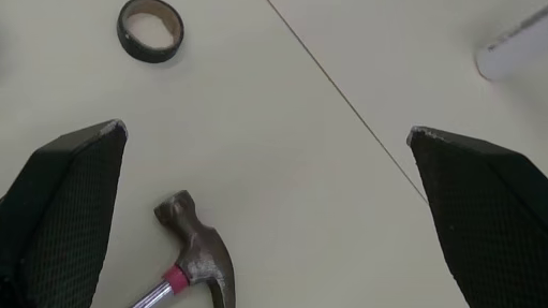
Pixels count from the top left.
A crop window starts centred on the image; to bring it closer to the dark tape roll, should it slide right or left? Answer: Left
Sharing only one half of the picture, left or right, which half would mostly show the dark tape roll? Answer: Left
